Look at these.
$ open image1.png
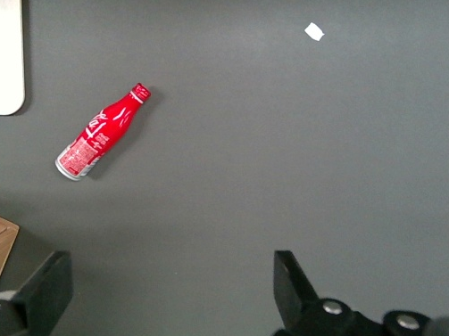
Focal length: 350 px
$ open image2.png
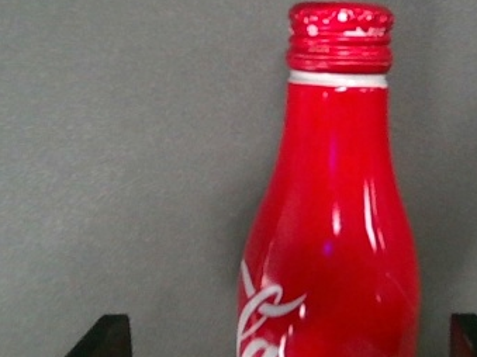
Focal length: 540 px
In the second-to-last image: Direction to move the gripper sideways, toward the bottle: left.
